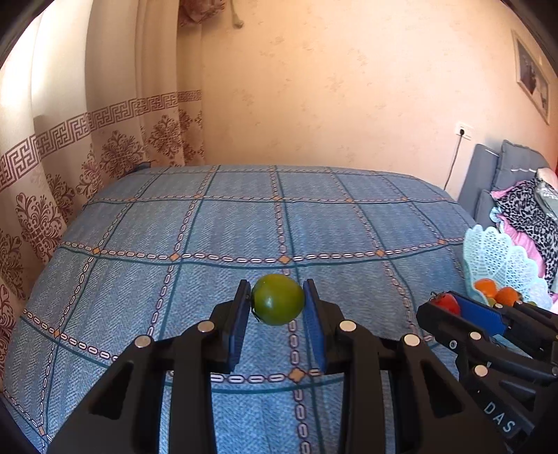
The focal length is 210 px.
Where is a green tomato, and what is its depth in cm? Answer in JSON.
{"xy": [277, 299], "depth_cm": 10.3}
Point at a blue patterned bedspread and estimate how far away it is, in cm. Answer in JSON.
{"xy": [216, 223], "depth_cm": 27.6}
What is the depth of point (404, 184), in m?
0.426
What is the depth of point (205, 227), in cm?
26.6
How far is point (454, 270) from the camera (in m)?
0.221
